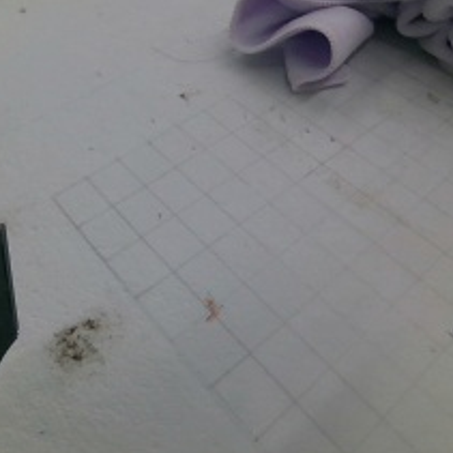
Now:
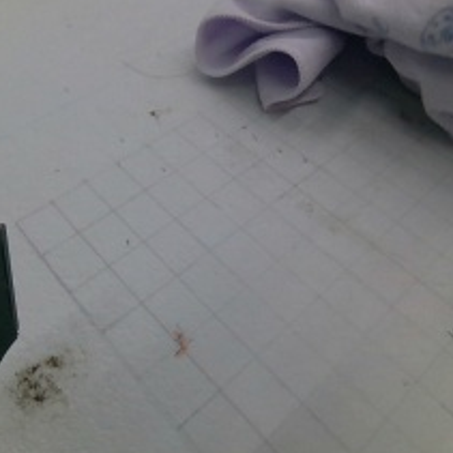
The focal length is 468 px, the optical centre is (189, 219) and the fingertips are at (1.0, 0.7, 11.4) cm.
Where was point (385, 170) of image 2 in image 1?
[412, 149]
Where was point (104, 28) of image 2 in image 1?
[134, 16]
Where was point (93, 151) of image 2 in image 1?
[125, 131]
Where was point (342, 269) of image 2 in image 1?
[369, 242]
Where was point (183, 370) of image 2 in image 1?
[214, 334]
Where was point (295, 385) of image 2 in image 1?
[323, 349]
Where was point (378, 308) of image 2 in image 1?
[406, 279]
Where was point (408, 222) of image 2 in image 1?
[435, 198]
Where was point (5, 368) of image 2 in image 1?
[42, 329]
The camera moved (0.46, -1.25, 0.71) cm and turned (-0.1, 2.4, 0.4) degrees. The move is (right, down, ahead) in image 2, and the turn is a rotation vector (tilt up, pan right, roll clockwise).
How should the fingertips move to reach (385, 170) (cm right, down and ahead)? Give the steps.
Same point in image 1: (412, 149)
Lens distortion: small
Without the rotation = (412, 149) rotated by (0.1, -2.4, -0.4) degrees = (388, 148)
Shift in y = 148 - 170 = -22 px
Pixels from centre = 148 - 219 = -71 px
Depth = (focal length × move down - pixels from centre × move ahead) / shift = (468 × (-1.25) - (-71) × 0.71) / (-22) = (-585 - (-50.41)) / (-22) = -534.59 / (-22) = 24.3 cm
Right of the camera = (x - centre x) × depth / focal length = (385 - 189) × 24.3 / 468 = 10.2 cm
Down from the camera = (y - centre y) × depth / focal length = (170 - 219) × 24.3 / 468 = -2.5 cm
Offset = (right, down, depth) - fingertips = (10.2, -2.5, 24.3) - (1.0, 0.7, 11.4) = (9.2, -3.2, 12.9) cm
Between the fingers? no
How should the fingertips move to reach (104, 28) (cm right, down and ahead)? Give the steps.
Same point in image 1: (134, 16)
Lens distortion: small
Without the rotation = (134, 16) rotated by (0.1, -2.4, -0.4) degrees = (113, 14)
Shift in y = 14 - 28 = -14 px
Pixels from centre = 14 - 219 = -205 px
Depth = (focal length × move down - pixels from centre × move ahead) / shift = (468 × (-1.25) - (-205) × 0.71) / (-14) = (-585 - (-145.55)) / (-14) = -439.45 / (-14) = 31.4 cm
Right of the camera = (x - centre x) × depth / focal length = (104 - 189) × 31.4 / 468 = -5.7 cm
Down from the camera = (y - centre y) × depth / focal length = (28 - 219) × 31.4 / 468 = -12.8 cm
Offset = (right, down, depth) - fingertips = (-5.7, -12.8, 31.4) - (1.0, 0.7, 11.4) = (-6.7, -13.5, 20.0) cm
Between the fingers? no
